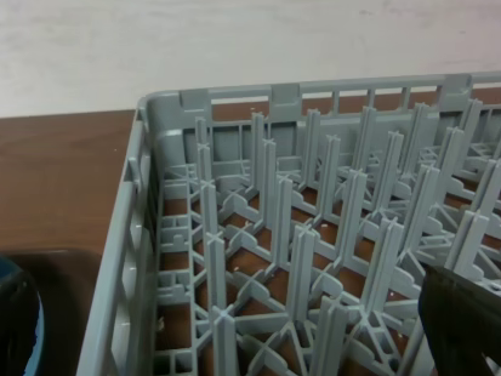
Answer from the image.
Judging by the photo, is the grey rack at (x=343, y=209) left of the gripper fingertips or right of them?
right

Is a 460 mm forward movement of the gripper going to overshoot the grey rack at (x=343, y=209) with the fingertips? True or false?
true

